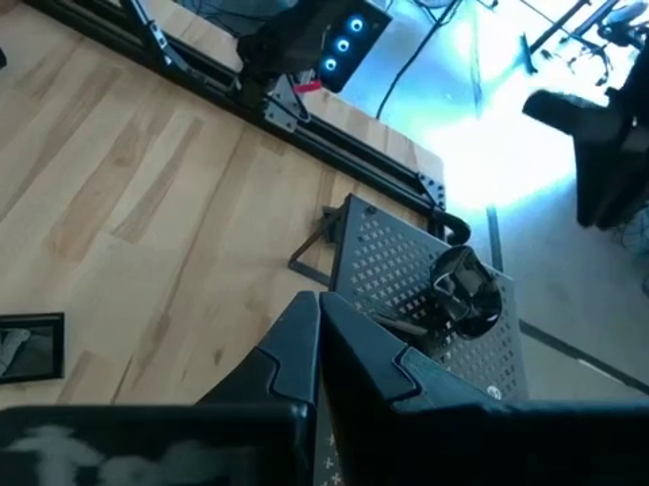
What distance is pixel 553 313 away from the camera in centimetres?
245.0

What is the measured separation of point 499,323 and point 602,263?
118.80 inches

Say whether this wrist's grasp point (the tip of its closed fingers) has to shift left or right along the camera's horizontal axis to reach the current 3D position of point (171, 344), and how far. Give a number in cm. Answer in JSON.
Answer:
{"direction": "left", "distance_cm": 16.1}

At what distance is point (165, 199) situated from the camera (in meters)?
0.531

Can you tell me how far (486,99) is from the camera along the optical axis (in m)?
3.471

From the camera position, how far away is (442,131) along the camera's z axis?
2872mm

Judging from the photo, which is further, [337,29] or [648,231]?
[648,231]

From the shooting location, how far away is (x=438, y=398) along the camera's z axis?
0.060 meters

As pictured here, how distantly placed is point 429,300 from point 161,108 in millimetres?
441

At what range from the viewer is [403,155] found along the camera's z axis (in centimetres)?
83.7

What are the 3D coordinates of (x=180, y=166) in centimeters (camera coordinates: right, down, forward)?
(-19.1, -10.1, 56.8)

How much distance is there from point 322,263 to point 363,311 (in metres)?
0.213

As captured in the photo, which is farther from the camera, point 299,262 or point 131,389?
point 299,262

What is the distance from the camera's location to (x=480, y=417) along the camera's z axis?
3.8 cm

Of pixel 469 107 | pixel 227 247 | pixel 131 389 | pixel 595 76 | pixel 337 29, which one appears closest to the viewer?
pixel 131 389

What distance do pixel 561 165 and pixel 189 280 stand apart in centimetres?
368.3

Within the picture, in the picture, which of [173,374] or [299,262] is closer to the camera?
[173,374]

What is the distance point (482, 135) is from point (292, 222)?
2834mm

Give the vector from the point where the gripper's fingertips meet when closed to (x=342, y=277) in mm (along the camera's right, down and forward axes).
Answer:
(15, 14, 300)

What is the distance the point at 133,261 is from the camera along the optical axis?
1.541 feet

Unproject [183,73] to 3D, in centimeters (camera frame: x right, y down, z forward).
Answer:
(-20.9, -25.1, 63.1)

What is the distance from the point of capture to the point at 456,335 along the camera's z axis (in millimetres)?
447

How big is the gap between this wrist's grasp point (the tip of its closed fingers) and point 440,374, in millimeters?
45

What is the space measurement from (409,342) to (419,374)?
14.00 inches

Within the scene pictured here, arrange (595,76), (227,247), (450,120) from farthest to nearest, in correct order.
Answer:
(595,76)
(450,120)
(227,247)

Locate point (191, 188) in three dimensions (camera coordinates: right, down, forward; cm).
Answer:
(-17.3, -7.1, 55.9)

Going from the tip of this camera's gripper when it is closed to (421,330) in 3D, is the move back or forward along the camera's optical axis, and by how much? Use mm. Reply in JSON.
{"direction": "forward", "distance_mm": 311}
